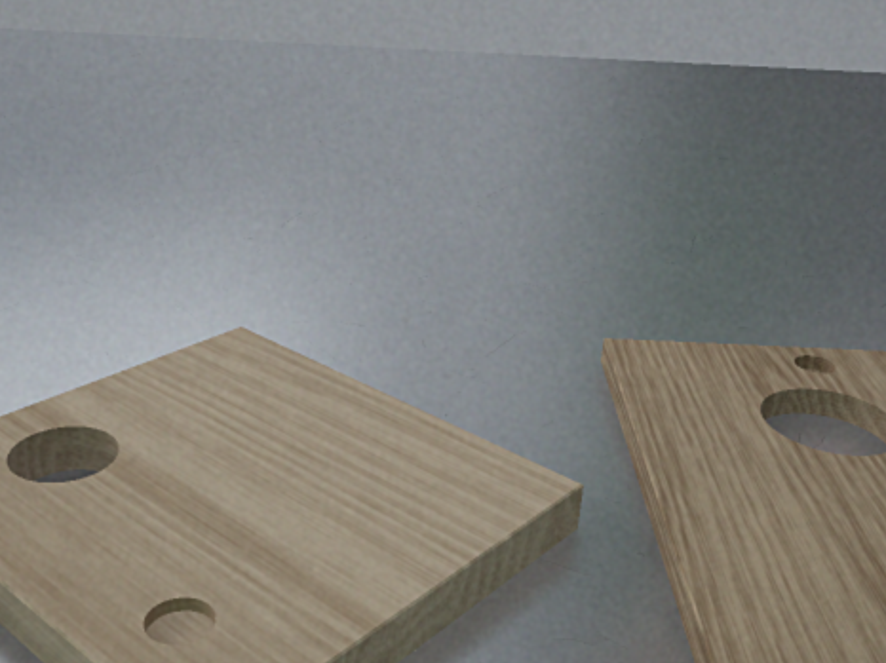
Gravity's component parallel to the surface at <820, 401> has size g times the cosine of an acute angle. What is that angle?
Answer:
around 0°
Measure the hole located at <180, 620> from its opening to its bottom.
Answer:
around 0.003 metres
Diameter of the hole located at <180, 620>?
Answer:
around 0.014 metres
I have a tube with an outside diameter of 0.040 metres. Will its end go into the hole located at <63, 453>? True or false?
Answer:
false
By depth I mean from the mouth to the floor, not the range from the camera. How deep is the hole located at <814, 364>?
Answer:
around 0.005 metres
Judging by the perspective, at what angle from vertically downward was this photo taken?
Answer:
around 65°
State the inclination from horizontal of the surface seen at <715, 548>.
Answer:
around 0°
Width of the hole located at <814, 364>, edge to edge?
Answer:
around 0.012 metres
